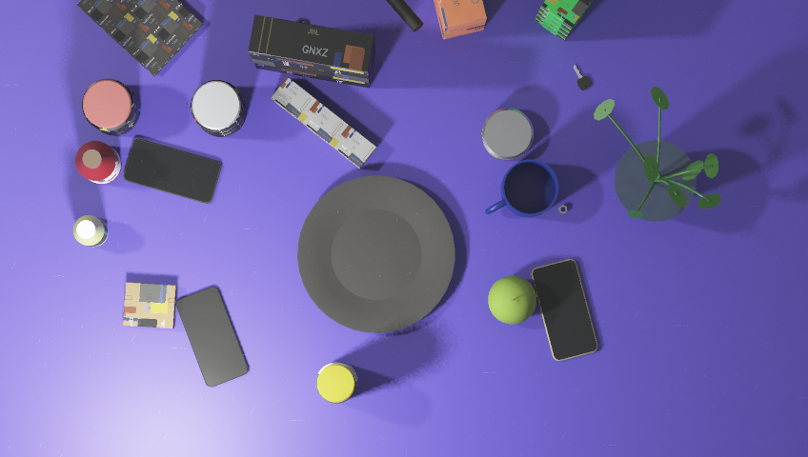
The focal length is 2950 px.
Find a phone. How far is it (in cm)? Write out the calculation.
Location: (564, 309)
Edge pixels: (552, 264), (576, 356)
Apparent span = sqrt((576 - 552)^2 + (356 - 264)^2) = 95 px
True span ≈ 15.7 cm
Depth = focal length * true span / apparent span = 2950 * 15.7 / 95 = 487.5 cm
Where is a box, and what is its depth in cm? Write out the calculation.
Location: (150, 305)
Edge pixels: (125, 303), (174, 306)
Apparent span = sqrt((174 - 125)^2 + (306 - 303)^2) = 49 px
True span ≈ 8.1 cm
Depth = focal length * true span / apparent span = 2950 * 8.1 / 49 = 487.7 cm
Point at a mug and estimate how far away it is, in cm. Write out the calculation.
Location: (527, 188)
Edge pixels: (515, 213), (543, 162)
Apparent span = sqrt((543 - 515)^2 + (213 - 162)^2) = 58 px
True span ≈ 9.6 cm
Depth = focal length * true span / apparent span = 2950 * 9.6 / 58 = 488.3 cm
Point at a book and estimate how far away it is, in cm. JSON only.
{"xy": [145, 28], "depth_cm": 485.0}
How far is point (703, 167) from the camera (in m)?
4.650
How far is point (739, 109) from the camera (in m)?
4.870
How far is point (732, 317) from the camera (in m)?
4.858
